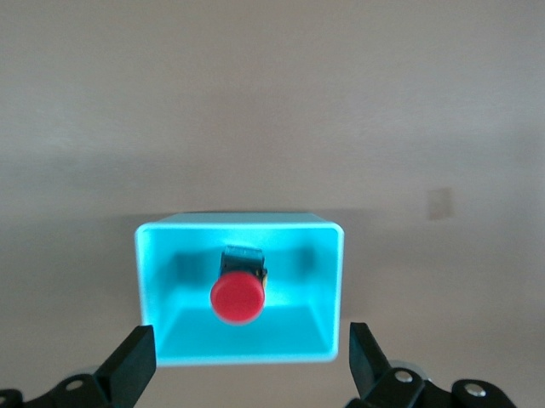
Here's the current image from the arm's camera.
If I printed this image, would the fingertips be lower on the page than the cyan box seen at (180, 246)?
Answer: yes
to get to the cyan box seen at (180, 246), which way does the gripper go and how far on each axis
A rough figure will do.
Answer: 8 centimeters left; 1 centimeter up; 14 centimeters forward
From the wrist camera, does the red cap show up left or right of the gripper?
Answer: left
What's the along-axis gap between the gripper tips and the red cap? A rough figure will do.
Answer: about 7 centimeters
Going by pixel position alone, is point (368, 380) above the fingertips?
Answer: no
